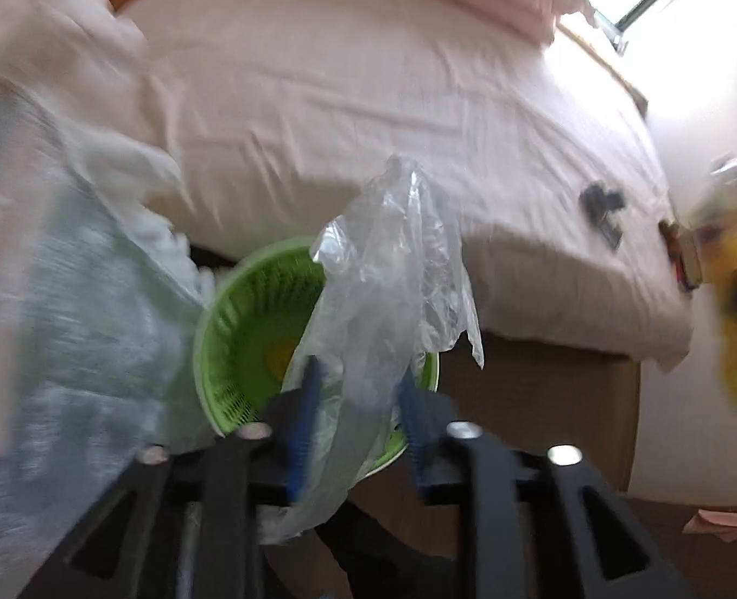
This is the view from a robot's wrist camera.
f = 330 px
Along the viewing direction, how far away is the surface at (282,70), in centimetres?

approx. 44.8 cm

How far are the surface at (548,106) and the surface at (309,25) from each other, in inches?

approx. 24.5 in

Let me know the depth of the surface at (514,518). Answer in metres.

approx. 0.053 m

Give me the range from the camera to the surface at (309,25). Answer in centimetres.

approx. 49.9 cm

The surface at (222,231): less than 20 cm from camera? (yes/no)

no

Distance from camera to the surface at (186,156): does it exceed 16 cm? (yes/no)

yes

